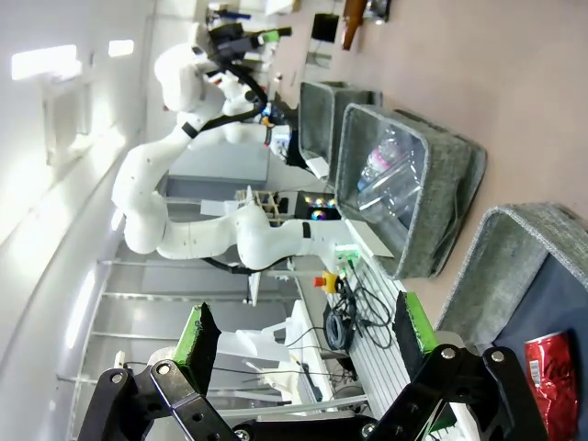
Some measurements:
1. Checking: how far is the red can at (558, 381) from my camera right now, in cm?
22.5 centimeters
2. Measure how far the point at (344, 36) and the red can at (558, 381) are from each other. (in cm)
84.2 centimeters
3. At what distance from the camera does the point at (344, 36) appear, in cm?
75.9 centimeters
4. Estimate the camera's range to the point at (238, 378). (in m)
2.723 meters
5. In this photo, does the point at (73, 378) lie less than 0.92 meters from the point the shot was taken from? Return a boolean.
False
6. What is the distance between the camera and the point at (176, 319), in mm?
3325 millimeters
